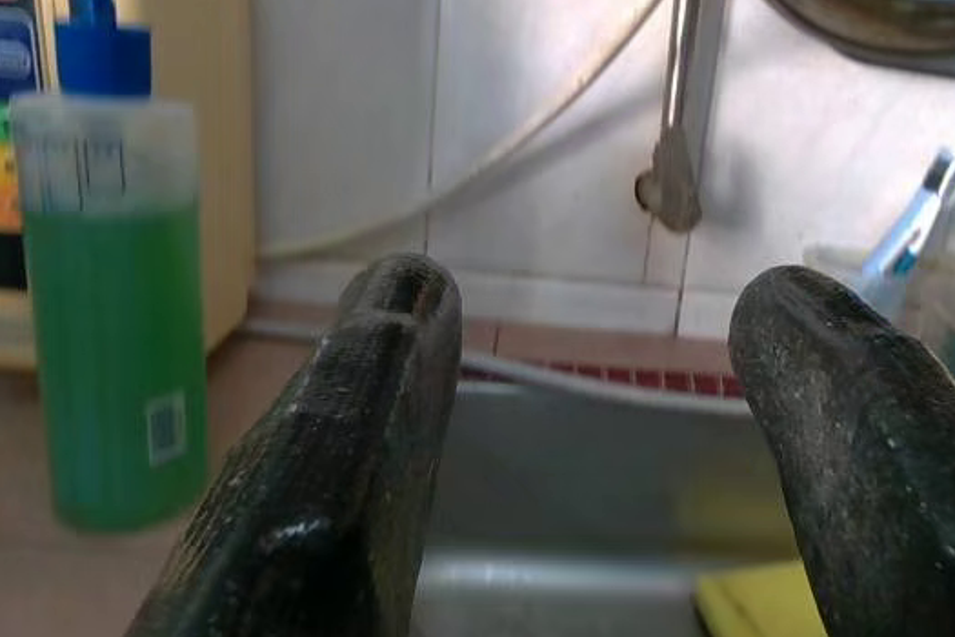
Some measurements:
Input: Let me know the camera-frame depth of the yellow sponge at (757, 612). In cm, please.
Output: Approximately 45.4 cm
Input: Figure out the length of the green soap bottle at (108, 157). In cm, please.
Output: Approximately 19.3 cm
